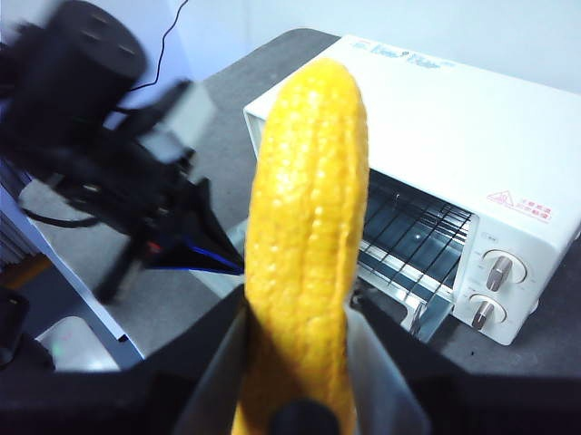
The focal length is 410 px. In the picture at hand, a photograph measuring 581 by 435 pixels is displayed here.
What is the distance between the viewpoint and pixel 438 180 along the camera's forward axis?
1.206 feet

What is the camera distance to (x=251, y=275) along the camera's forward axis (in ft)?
0.381

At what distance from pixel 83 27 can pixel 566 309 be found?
0.549 m

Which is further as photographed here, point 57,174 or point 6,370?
point 6,370

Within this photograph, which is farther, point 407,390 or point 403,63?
point 403,63

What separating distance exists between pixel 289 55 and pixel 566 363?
0.830 metres

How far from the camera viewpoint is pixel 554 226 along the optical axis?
321 millimetres

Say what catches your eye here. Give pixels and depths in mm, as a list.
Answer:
- oven (436, 100): 448 mm
- corn (309, 236): 108 mm

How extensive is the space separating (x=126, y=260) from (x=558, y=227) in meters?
0.333

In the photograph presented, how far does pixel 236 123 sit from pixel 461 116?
0.498m

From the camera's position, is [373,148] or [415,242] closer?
[373,148]

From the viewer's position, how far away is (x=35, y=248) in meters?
1.548

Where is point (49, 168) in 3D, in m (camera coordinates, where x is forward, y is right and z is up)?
(0.257, -0.155, 0.030)

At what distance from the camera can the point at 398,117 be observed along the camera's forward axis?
43.6 centimetres

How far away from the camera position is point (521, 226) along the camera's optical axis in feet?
1.069

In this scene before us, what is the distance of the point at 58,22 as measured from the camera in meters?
0.215

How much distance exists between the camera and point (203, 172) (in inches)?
28.80

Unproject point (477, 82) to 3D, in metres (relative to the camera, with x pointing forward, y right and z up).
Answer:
(0.458, 0.199, 0.149)
